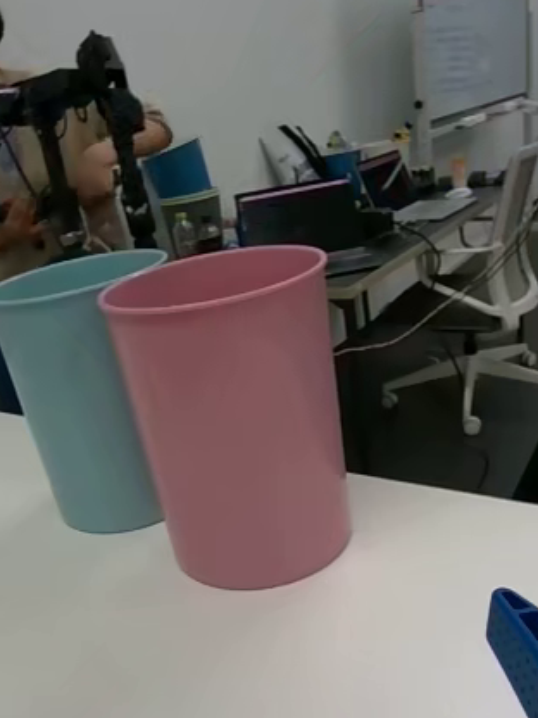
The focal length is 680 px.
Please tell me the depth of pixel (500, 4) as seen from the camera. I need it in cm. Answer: It's roughly 391.1 centimeters from the lens.
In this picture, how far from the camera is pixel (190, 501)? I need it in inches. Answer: The depth is 18.6 inches.
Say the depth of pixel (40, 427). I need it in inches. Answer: Close to 22.1 inches.
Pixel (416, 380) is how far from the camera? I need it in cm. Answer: It's about 263.3 centimeters away.
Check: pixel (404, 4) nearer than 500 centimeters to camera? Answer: Yes
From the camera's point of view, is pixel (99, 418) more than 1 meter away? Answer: No
